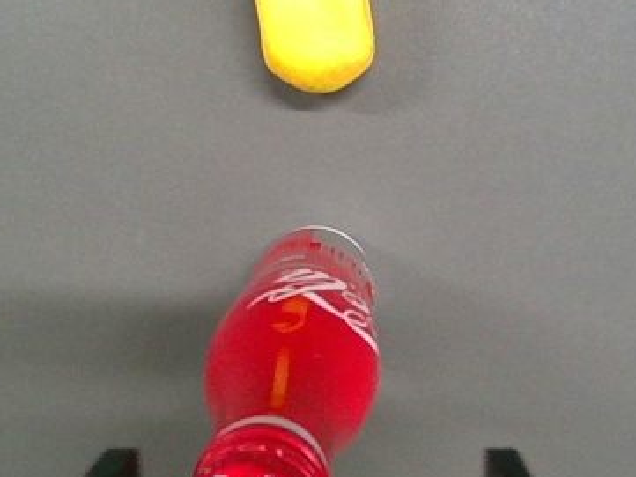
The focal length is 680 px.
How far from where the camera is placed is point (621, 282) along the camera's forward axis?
0.303 m

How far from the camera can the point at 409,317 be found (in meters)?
0.310

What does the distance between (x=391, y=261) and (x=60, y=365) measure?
16.0cm

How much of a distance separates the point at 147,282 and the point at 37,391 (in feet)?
0.248

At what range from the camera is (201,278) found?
1.014 feet

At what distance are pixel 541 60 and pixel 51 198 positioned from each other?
222mm

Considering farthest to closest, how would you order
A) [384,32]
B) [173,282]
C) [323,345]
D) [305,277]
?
1. [173,282]
2. [384,32]
3. [305,277]
4. [323,345]

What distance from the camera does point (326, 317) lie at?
0.178 metres

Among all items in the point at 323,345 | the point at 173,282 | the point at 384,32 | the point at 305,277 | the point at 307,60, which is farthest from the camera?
the point at 173,282

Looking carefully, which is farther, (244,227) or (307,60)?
(244,227)

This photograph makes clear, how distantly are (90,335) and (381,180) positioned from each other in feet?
0.494

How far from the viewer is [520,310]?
12.10 inches

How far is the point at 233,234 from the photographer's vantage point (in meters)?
0.305

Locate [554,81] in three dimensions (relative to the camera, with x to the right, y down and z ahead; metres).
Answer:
(0.102, -0.068, 0.288)

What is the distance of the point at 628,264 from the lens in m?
0.302

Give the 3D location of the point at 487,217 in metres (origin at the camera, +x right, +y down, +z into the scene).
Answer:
(0.075, -0.009, 0.300)

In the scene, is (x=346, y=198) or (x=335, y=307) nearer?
(x=335, y=307)

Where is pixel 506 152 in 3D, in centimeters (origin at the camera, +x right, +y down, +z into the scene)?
(8.3, -3.8, 29.4)

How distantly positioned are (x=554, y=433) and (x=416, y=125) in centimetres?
16.0

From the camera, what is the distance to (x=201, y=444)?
0.324 metres

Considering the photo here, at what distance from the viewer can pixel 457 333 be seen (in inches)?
12.22

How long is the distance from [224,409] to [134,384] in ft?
0.609

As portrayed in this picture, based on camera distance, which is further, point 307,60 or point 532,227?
point 532,227
